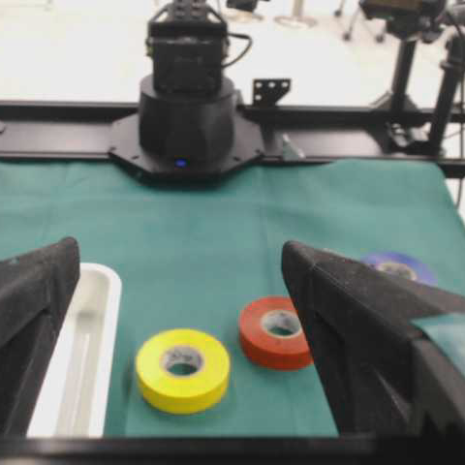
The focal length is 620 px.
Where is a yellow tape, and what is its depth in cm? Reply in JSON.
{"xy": [175, 353], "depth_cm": 51.9}
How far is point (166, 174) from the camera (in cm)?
76.4
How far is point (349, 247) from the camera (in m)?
0.680
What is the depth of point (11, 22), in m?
3.810
